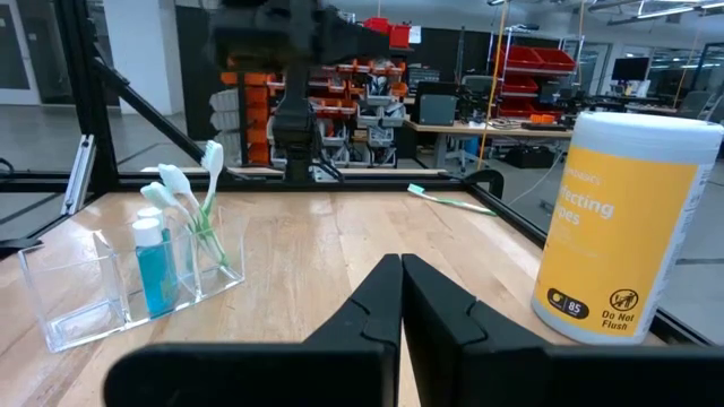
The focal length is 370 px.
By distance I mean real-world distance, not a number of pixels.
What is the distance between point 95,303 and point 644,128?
0.528 m

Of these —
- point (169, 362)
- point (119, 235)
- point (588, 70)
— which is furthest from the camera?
point (588, 70)

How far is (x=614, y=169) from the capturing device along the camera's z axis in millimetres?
297

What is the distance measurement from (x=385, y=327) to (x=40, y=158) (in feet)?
13.414

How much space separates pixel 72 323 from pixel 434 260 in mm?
408

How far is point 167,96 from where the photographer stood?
472.4 centimetres

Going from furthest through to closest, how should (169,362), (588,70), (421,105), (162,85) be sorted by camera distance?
(588,70) > (162,85) > (421,105) > (169,362)

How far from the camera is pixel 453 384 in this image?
2.37 inches

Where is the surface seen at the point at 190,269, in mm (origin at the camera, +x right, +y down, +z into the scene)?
(-182, 68, 385)

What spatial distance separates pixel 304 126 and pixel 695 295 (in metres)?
2.586

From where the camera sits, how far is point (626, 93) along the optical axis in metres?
5.030

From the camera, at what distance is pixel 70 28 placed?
0.572 m

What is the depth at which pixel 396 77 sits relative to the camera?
234.0 cm

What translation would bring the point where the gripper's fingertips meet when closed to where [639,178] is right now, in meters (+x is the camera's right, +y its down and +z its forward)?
(0.212, -0.040, 0.179)

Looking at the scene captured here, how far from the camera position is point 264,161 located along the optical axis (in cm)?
283.4

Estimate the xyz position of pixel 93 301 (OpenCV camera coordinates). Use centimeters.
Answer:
(-28.0, 10.0, 37.5)

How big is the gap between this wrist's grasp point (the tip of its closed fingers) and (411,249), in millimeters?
426

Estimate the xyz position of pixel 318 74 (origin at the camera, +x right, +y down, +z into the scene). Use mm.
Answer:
(-281, -844, 2334)

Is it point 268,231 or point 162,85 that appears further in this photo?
point 162,85

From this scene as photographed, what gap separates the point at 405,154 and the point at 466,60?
67.72 inches

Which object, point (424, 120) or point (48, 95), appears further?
point (48, 95)

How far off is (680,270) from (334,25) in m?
2.970

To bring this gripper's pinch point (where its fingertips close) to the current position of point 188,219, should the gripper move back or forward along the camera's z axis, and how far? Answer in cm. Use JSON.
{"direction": "forward", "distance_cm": 23.4}

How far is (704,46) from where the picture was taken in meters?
4.838

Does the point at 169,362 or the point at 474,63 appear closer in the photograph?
the point at 169,362

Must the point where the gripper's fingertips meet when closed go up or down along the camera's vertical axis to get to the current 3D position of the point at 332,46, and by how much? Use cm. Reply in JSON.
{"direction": "up", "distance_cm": 20.2}

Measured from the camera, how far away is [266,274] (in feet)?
1.451
